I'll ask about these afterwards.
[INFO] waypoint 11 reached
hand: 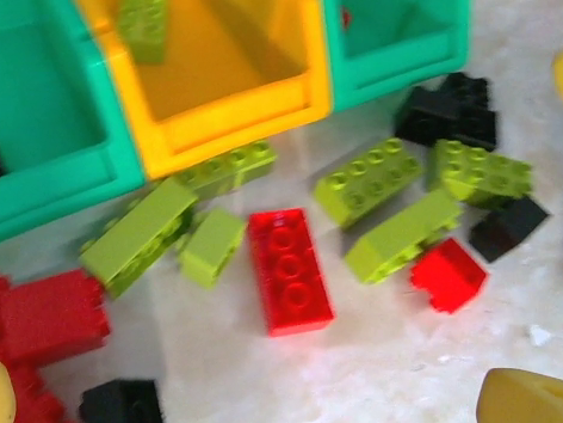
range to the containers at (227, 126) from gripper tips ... 0.189 m.
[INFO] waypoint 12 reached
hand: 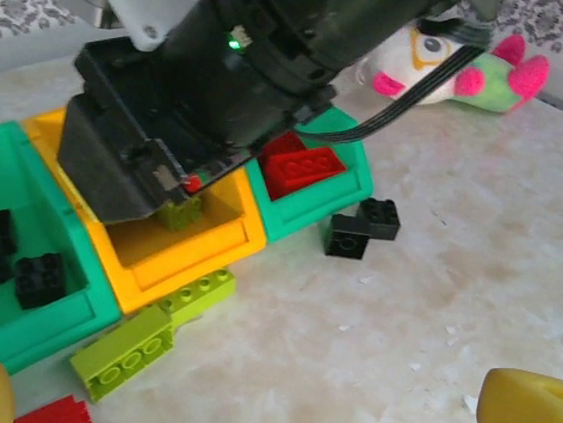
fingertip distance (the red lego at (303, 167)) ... 0.324 m.
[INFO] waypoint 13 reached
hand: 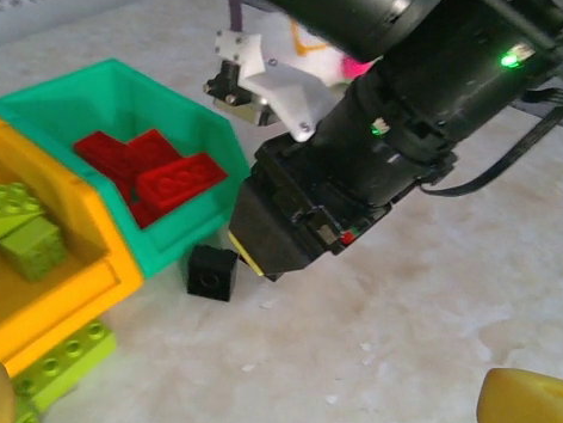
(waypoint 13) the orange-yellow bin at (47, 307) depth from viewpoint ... 0.267 m.
